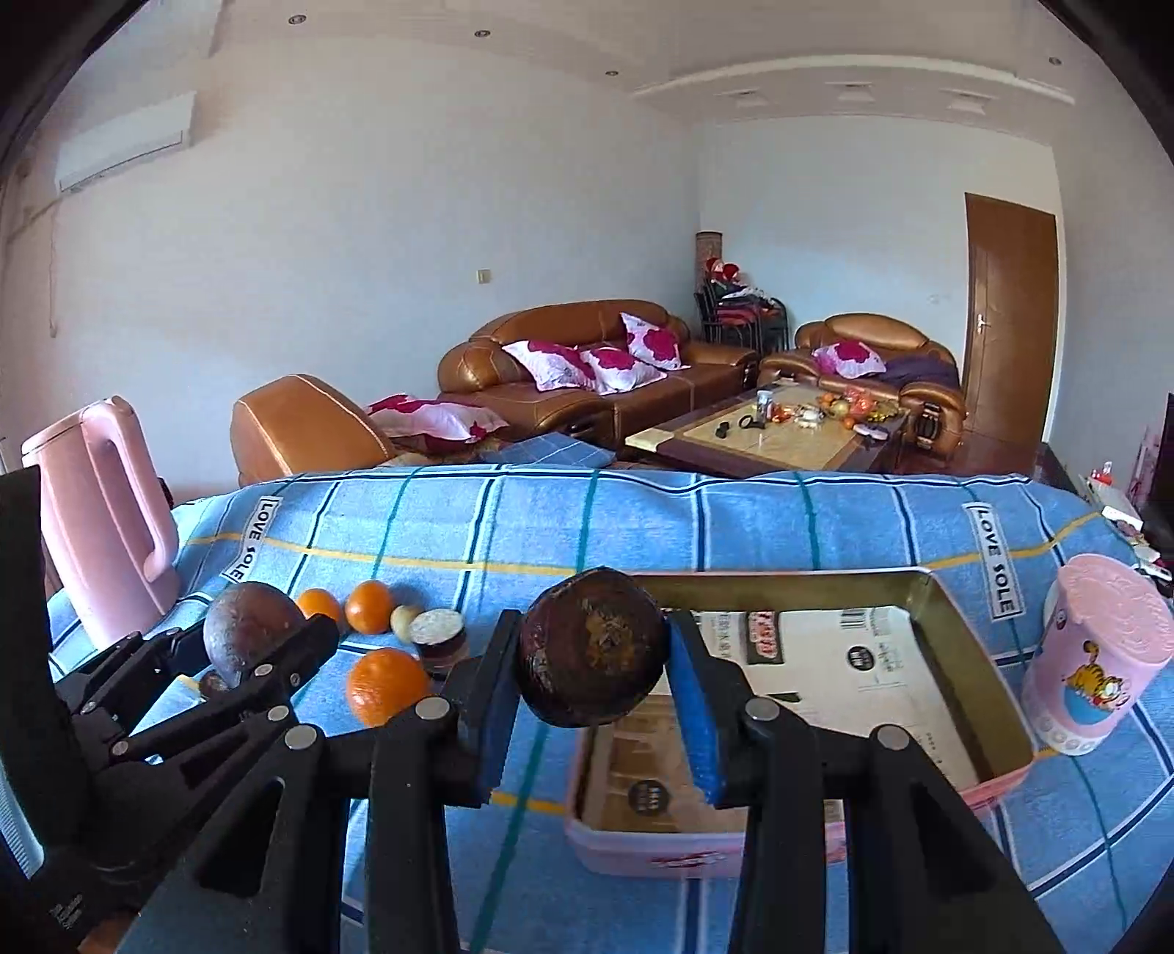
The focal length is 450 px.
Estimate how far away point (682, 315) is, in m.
3.833
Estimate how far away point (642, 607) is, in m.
0.110
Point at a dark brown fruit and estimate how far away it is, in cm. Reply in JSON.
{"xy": [593, 649], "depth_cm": 10.0}
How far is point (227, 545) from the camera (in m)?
0.335
